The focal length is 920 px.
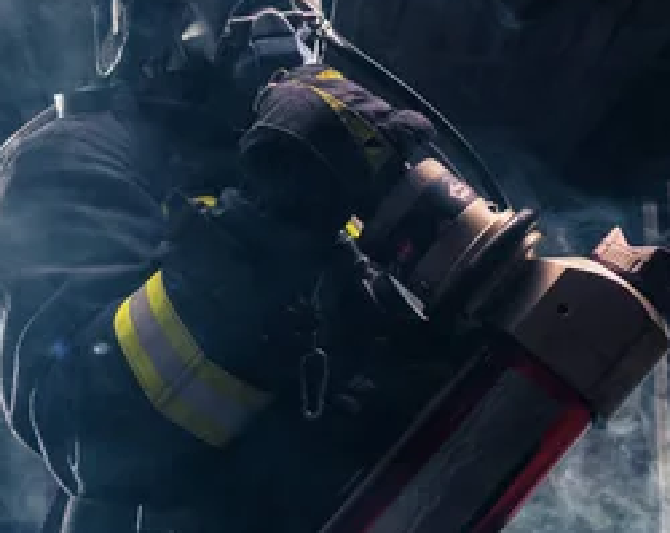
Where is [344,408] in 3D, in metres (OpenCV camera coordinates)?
(0.02, 0.22, 1.43)

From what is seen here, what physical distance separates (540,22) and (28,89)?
14.0ft

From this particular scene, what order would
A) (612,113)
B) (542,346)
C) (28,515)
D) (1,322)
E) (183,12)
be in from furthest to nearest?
1. (612,113)
2. (28,515)
3. (183,12)
4. (1,322)
5. (542,346)

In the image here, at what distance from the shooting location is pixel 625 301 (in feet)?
3.96

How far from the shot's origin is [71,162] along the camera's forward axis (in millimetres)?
1534

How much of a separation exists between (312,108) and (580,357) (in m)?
0.50

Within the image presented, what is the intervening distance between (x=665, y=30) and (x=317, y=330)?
267 inches

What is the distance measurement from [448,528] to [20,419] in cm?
68

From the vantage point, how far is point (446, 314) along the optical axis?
1.27 m

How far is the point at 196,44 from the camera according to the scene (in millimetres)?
1819

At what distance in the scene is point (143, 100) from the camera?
5.75 feet

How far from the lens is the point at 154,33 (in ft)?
6.57

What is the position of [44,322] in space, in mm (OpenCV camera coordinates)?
(-428, 88, 1402)

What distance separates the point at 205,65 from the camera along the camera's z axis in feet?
5.88

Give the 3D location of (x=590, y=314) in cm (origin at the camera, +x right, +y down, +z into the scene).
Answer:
(34, 7, 121)

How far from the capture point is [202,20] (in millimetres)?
1876

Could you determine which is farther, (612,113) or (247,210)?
(612,113)

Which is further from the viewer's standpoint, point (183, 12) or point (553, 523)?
point (553, 523)

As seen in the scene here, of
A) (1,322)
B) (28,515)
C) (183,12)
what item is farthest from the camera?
(28,515)

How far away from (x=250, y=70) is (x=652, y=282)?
2.54 ft

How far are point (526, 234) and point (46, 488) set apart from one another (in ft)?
21.1

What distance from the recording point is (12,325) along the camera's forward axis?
1.46 metres

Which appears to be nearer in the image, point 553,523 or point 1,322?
point 1,322
